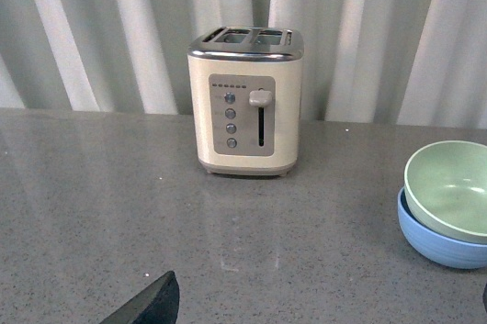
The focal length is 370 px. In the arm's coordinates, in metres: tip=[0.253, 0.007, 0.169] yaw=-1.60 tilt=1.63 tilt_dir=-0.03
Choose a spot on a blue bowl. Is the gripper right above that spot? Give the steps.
Blue bowl: at (456, 253)
Spot straight below the gripper: below the image
Error right in the image ≈ 0.155 m
Error up in the image ≈ 0.216 m
Image right, in the arm's axes = (cos(yaw), sin(yaw)) = (cos(-1.60), sin(-1.60)) = (-0.029, -1.000)
Image up, in the arm's axes = (-sin(yaw), cos(yaw)) = (1.000, -0.029)
Move = error right × image right + error up × image up = 0.155 × (-0.029, -1.000) + 0.216 × (1.000, -0.029) = (0.212, -0.161) m
New position = tip + move = (0.253, 0.007) + (0.212, -0.161) = (0.465, -0.154) m
Distance to move = √(0.212² + (-0.161)²) = 0.266 m
Lined up (within 0.02 m)? 0.266 ≥ 0.02, so no
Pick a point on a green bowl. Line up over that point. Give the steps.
Green bowl: at (454, 197)
Spot straight below the gripper: below the image
Error right in the image ≈ 0.193 m
Error up in the image ≈ 0.322 m
Image right, in the arm's axes = (cos(yaw), sin(yaw)) = (cos(-1.60), sin(-1.60)) = (-0.029, -1.000)
Image up, in the arm's axes = (-sin(yaw), cos(yaw)) = (1.000, -0.029)
Move = error right × image right + error up × image up = 0.193 × (-0.029, -1.000) + 0.322 × (1.000, -0.029) = (0.316, -0.202) m
New position = tip + move = (0.253, 0.007) + (0.316, -0.202) = (0.569, -0.195) m
Distance to move = √(0.316² + (-0.202)²) = 0.375 m
Already lined up (within 0.02 m)? 0.375 ≥ 0.02, so no
